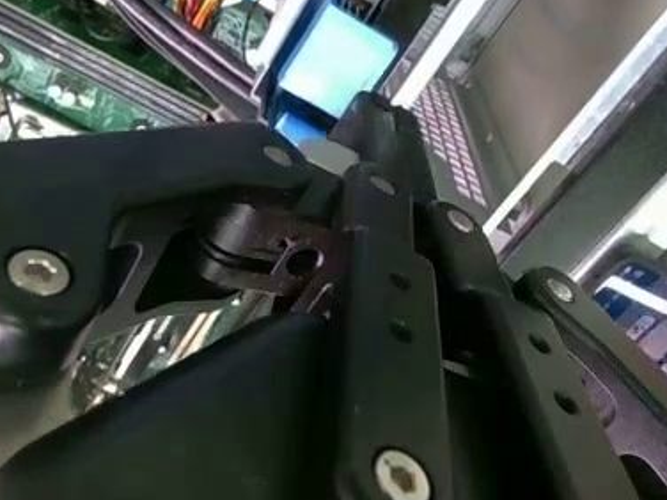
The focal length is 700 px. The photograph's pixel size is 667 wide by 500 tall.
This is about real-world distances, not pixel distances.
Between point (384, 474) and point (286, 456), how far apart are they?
0.011 m

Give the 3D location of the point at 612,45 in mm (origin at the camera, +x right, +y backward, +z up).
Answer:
(91, -223, 67)

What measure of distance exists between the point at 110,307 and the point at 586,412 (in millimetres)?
63

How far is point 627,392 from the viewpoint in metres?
0.108

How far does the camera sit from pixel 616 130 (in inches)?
6.88

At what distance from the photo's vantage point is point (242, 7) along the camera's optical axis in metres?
0.309

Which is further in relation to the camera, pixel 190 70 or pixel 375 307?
pixel 190 70

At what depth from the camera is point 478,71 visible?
0.328 m

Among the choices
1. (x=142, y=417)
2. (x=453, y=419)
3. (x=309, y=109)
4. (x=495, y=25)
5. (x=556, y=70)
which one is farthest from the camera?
(x=495, y=25)

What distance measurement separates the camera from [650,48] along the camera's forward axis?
0.168m

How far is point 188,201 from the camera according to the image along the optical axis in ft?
0.321

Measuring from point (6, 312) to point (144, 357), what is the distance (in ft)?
0.943

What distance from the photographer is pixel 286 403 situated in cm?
7.7

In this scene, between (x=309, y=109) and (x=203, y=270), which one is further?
(x=309, y=109)

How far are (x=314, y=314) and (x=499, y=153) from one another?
7.64 inches

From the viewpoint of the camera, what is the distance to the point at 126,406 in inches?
2.72

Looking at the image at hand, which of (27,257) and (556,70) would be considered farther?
(556,70)

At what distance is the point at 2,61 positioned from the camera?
1.073 ft

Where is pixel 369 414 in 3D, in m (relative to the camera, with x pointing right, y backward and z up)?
(0.004, -0.070, -0.016)

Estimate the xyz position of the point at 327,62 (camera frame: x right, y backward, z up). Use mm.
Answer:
(-2, -182, 50)

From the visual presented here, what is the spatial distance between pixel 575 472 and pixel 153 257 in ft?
0.202

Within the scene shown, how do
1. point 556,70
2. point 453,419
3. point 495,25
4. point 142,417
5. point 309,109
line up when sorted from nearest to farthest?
point 142,417
point 453,419
point 309,109
point 556,70
point 495,25

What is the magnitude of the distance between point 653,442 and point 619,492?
0.031 meters
